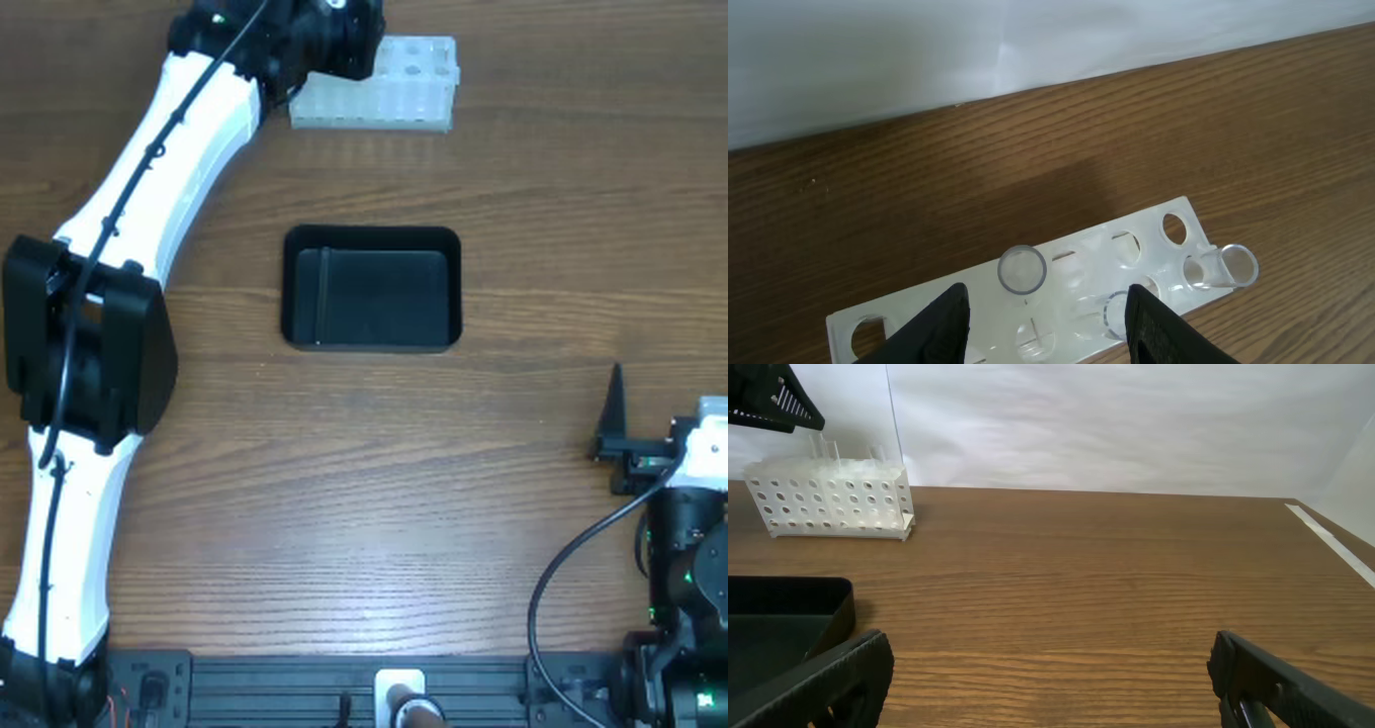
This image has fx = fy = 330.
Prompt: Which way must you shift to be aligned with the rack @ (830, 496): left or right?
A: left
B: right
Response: A

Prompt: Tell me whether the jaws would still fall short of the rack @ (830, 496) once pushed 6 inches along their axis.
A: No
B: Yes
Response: B

